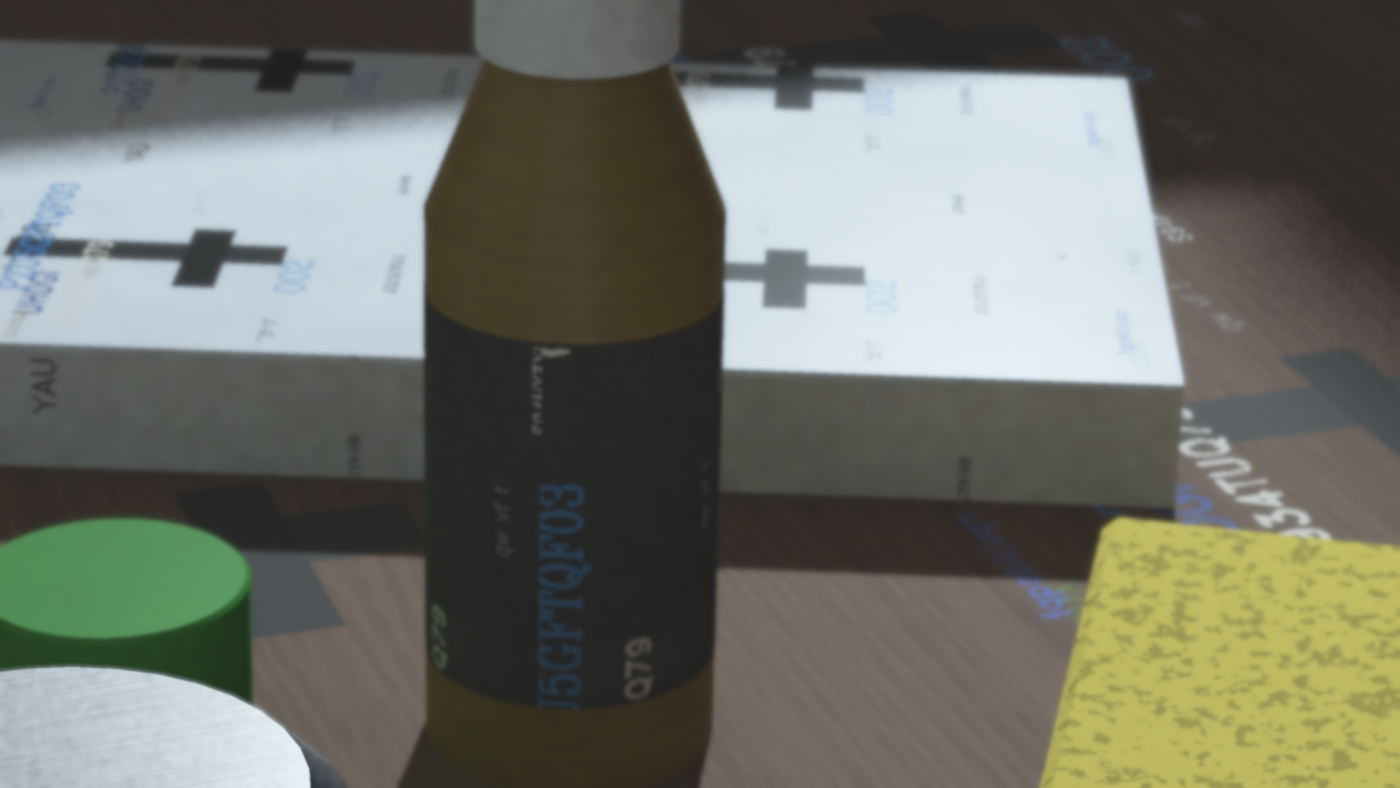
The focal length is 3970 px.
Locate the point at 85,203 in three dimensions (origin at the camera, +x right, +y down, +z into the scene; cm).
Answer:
(-11.9, -3.7, 76.9)

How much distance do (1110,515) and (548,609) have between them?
0.479 ft

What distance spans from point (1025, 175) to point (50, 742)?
1.556 feet

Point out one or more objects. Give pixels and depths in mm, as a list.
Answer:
- bottle (572, 405): 582 mm

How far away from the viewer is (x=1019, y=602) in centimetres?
67.3

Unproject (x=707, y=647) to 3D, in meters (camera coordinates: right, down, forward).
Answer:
(0.001, 0.039, 0.615)

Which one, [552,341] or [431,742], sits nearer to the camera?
[552,341]

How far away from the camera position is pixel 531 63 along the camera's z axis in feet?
1.87

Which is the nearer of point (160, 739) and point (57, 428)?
point (160, 739)

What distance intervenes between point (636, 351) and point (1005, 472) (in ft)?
0.47

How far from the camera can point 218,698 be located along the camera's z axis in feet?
1.15

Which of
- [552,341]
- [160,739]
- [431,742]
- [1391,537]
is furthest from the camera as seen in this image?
[1391,537]

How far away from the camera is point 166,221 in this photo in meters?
0.76

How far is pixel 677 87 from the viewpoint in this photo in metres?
0.58

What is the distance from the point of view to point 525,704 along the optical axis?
603mm

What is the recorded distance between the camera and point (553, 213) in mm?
573

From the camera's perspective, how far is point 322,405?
0.71 metres

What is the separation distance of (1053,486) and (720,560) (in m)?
0.07
